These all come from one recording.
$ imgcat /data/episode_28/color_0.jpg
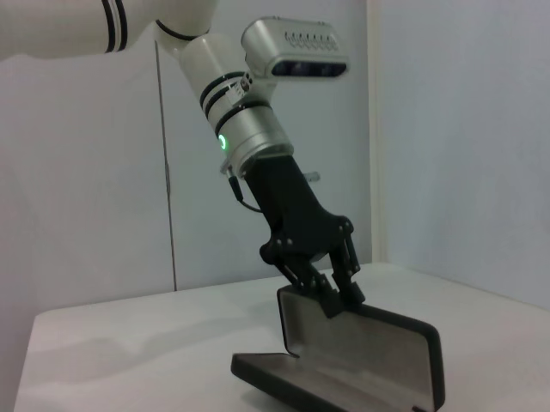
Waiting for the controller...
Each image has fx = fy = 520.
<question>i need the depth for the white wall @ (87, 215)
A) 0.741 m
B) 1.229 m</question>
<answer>A) 0.741 m</answer>
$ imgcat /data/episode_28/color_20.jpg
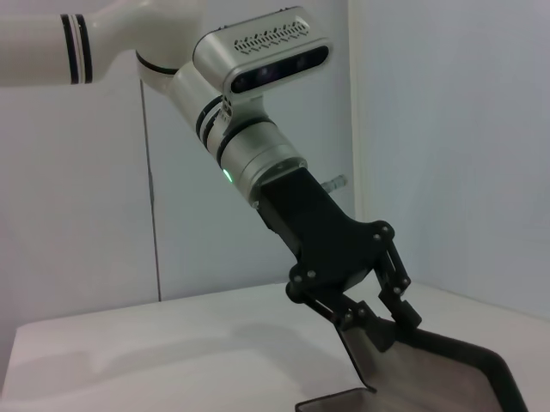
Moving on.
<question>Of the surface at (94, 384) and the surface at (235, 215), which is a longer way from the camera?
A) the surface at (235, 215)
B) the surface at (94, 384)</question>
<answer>A) the surface at (235, 215)</answer>
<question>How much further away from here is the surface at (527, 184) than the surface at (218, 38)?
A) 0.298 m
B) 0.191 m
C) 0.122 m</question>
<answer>A) 0.298 m</answer>
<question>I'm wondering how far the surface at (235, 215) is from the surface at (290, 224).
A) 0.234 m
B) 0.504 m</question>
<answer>B) 0.504 m</answer>
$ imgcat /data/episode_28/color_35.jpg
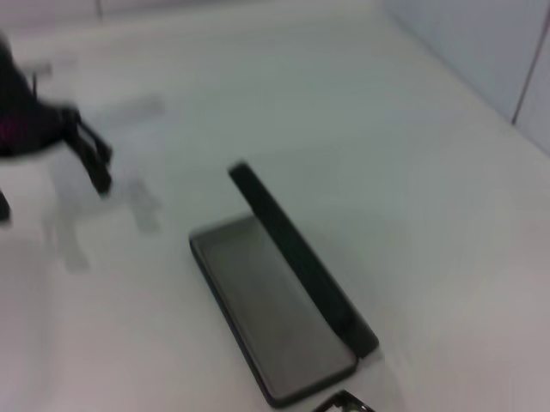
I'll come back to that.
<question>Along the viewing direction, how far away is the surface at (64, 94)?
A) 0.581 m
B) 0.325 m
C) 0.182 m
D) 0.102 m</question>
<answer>A) 0.581 m</answer>
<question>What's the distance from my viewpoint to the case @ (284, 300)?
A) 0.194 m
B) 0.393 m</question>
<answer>B) 0.393 m</answer>
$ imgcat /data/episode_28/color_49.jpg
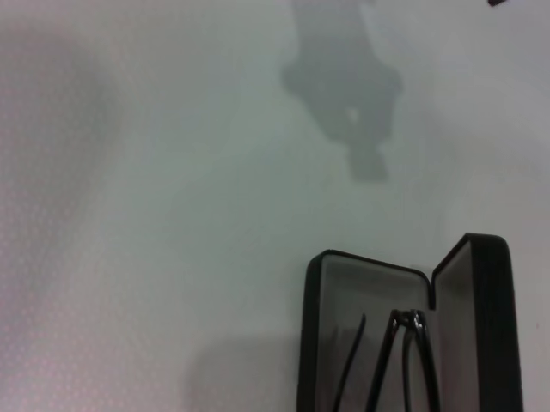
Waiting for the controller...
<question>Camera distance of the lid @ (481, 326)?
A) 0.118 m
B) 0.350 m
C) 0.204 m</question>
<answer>C) 0.204 m</answer>
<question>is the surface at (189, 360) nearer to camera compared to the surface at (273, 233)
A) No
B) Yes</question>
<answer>B) Yes</answer>
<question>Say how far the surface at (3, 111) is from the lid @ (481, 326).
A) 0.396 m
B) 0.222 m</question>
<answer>B) 0.222 m</answer>
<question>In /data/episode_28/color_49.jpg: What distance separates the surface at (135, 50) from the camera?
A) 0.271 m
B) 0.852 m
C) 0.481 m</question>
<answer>A) 0.271 m</answer>
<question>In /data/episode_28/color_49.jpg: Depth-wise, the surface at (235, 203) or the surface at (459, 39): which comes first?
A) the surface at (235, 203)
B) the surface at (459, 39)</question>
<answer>A) the surface at (235, 203)</answer>
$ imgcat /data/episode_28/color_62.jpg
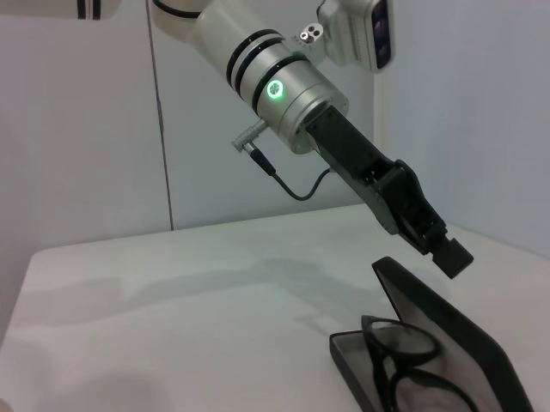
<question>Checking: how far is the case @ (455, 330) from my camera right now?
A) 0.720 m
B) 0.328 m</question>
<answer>B) 0.328 m</answer>
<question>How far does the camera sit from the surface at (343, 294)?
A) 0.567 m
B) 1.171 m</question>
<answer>A) 0.567 m</answer>
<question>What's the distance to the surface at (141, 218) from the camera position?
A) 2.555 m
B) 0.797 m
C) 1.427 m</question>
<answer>B) 0.797 m</answer>
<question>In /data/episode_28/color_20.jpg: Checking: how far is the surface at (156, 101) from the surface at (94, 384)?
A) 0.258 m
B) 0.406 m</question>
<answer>B) 0.406 m</answer>
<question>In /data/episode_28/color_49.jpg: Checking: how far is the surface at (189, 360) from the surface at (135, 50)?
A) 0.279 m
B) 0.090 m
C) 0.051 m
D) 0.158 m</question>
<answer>D) 0.158 m</answer>
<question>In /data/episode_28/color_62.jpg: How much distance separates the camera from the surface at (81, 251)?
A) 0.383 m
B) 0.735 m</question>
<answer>B) 0.735 m</answer>
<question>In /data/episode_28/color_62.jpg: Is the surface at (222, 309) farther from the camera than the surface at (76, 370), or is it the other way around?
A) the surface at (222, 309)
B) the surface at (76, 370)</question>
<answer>A) the surface at (222, 309)</answer>
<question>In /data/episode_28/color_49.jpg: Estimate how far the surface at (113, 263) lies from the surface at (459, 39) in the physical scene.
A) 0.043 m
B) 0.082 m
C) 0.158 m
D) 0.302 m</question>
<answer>D) 0.302 m</answer>
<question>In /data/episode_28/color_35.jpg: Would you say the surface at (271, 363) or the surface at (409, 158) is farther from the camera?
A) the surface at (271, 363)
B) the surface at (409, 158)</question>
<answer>B) the surface at (409, 158)</answer>
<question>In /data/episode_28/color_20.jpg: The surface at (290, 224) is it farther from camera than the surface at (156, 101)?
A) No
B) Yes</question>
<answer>A) No</answer>
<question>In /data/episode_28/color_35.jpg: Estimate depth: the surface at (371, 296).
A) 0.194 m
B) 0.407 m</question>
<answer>B) 0.407 m</answer>
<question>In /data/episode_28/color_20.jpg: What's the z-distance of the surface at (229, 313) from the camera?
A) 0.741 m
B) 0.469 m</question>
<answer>A) 0.741 m</answer>
